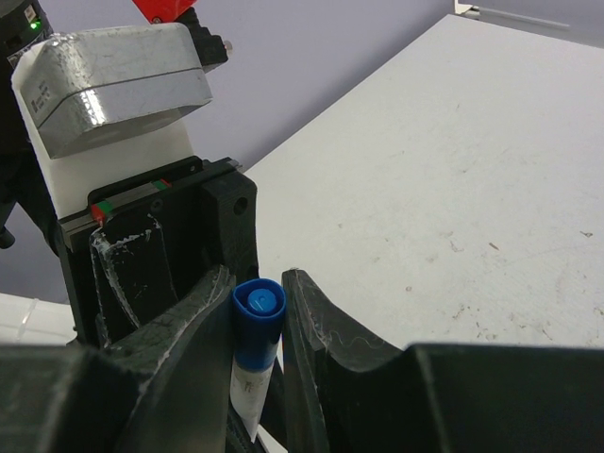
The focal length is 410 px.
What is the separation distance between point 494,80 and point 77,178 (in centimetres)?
68.0

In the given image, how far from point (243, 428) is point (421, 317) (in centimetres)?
34.8

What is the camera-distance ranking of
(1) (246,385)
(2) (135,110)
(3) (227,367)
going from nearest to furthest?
(2) (135,110), (3) (227,367), (1) (246,385)

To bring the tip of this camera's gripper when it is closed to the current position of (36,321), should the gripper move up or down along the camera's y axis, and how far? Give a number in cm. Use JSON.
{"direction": "down", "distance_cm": 7.5}

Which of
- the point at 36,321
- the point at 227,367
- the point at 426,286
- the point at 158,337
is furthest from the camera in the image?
the point at 426,286

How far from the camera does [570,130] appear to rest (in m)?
0.56

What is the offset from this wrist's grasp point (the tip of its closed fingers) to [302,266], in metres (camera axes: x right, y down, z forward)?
(0.016, 0.037, 0.422)

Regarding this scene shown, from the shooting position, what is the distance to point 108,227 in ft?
0.43

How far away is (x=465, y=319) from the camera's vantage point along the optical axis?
46.0cm

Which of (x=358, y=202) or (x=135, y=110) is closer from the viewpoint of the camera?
(x=135, y=110)

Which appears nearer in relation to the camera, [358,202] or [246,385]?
[246,385]

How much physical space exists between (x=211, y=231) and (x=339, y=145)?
0.55 metres

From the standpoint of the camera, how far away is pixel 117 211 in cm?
13.4

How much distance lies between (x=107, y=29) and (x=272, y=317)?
0.09 metres

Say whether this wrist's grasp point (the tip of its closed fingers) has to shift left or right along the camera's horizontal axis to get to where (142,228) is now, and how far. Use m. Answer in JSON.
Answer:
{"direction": "left", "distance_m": 0.038}

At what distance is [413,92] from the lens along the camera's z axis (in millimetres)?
709

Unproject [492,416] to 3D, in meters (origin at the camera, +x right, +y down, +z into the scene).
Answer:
(0.014, 0.014, 0.031)

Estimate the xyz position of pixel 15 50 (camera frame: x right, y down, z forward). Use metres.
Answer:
(-0.108, -0.067, 0.144)

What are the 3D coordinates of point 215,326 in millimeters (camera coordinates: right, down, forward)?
(-21, 24, 98)

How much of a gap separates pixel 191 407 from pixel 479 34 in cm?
83.2

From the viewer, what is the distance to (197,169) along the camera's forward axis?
168 millimetres

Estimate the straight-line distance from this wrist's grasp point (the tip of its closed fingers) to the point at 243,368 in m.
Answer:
0.03

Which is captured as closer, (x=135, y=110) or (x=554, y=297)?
(x=135, y=110)

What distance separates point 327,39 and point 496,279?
0.48 meters

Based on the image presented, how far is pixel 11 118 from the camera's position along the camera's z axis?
0.516 feet

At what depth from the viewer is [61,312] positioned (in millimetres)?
390

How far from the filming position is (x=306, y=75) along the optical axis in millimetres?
723
